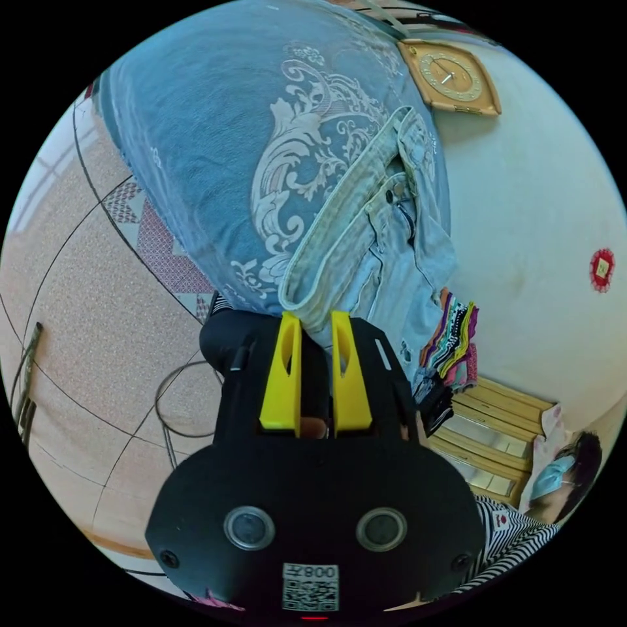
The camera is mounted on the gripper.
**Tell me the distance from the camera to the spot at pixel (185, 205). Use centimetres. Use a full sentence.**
In this image, the depth of the spot at pixel (185, 205) is roughly 10.9 cm.

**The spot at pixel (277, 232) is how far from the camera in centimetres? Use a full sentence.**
From the look of it, the spot at pixel (277, 232) is 13.5 cm from the camera.

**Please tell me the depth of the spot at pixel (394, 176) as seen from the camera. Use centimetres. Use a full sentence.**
The scene depth at the spot at pixel (394, 176) is 21.8 cm.

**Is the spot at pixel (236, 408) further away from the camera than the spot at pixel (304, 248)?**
nope

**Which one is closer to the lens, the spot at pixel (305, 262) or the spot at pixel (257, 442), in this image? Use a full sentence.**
Of the spot at pixel (305, 262) and the spot at pixel (257, 442), the shallower in depth is the spot at pixel (257, 442).

